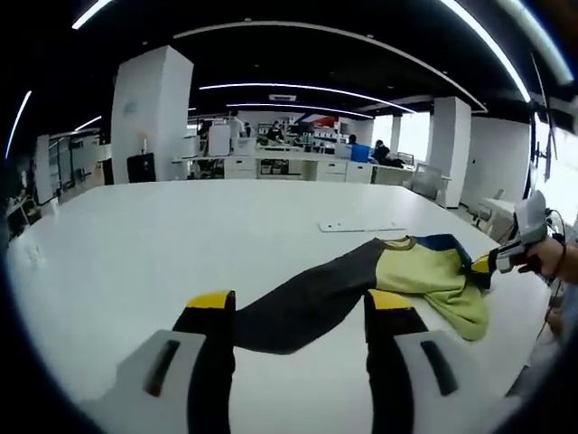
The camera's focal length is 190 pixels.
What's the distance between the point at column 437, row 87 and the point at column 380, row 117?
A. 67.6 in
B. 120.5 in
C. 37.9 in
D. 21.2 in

B

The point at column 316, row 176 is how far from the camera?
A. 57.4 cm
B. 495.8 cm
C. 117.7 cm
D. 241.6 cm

D

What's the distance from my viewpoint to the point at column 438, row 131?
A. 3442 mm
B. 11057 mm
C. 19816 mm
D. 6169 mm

A

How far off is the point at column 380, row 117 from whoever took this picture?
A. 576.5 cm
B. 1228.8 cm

A

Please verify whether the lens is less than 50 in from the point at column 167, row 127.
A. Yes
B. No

B

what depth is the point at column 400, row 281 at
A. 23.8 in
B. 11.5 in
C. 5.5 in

B

